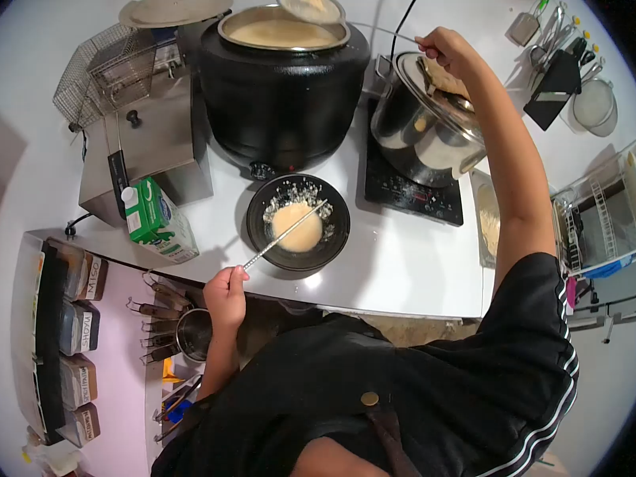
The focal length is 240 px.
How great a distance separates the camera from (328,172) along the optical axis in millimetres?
571

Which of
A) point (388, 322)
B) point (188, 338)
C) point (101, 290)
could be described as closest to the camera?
point (101, 290)

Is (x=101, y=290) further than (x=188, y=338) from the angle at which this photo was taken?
No

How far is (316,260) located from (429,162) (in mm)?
362

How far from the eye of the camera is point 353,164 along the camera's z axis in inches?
23.13

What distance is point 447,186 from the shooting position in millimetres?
548

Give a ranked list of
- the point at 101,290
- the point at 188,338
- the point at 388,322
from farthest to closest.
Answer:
1. the point at 388,322
2. the point at 188,338
3. the point at 101,290

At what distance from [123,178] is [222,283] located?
260mm

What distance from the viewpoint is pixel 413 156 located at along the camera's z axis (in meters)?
0.540

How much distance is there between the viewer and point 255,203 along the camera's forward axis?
0.447 m

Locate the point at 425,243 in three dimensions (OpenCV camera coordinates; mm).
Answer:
(270, 12, 570)

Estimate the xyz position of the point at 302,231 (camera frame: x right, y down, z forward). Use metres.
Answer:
(-0.032, -0.014, 0.497)

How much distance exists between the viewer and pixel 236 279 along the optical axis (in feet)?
1.142

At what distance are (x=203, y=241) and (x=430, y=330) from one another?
1.408m

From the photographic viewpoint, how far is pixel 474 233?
59.2 centimetres

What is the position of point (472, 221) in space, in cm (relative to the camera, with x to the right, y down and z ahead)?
(45.6, -5.1, 60.8)

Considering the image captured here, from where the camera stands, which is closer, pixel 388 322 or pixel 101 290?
pixel 101 290

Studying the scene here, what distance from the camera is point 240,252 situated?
0.486 meters

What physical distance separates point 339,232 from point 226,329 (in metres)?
0.276

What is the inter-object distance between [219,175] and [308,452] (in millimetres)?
546

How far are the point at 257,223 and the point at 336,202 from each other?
0.164 meters

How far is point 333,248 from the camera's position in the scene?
463mm
